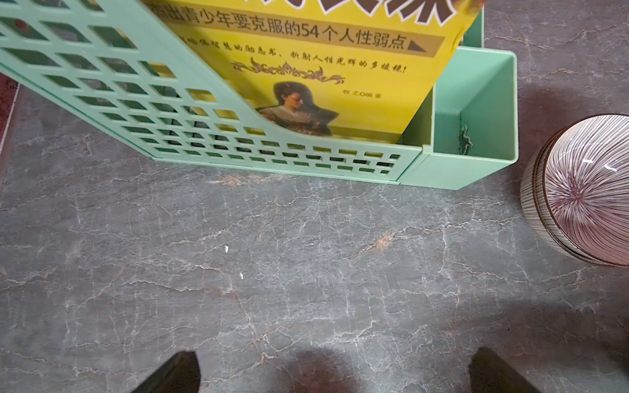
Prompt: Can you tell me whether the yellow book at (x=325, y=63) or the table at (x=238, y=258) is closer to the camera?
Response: the yellow book

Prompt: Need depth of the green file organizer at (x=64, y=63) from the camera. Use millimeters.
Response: ~156 mm

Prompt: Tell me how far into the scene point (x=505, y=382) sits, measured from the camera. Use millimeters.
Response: ~72 mm

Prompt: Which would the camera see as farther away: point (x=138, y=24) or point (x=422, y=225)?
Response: point (x=422, y=225)

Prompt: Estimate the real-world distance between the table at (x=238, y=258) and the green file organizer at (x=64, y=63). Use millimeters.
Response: ~183 mm

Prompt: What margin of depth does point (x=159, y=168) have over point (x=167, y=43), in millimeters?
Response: ~173 mm

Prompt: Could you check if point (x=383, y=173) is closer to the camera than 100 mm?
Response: no

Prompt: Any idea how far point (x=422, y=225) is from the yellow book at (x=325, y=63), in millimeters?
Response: ~188 mm

